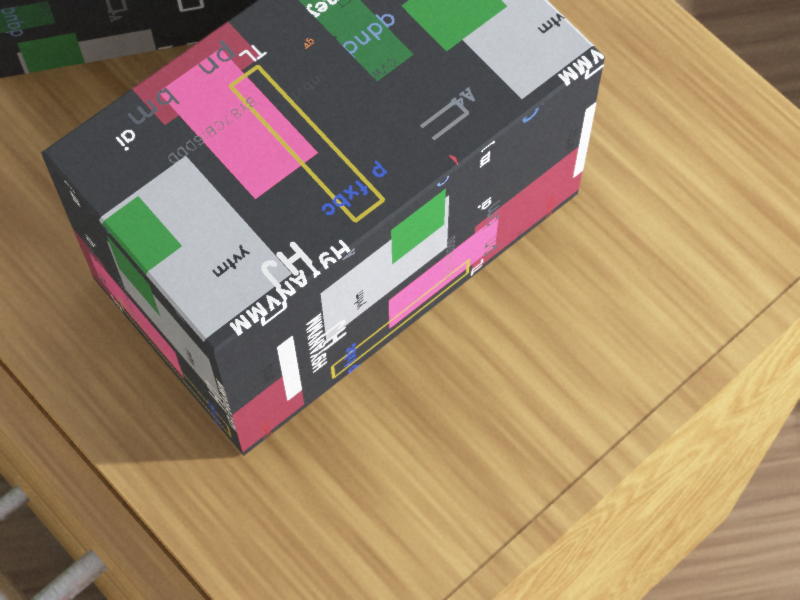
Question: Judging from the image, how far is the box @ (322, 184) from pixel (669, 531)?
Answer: About 27.4 centimetres apart.

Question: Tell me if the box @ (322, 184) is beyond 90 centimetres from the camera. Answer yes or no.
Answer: No.

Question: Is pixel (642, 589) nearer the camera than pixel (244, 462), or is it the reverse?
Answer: Pixel (244, 462) is nearer the lens.

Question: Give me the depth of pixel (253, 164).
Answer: Roughly 39.9 centimetres from the viewpoint.

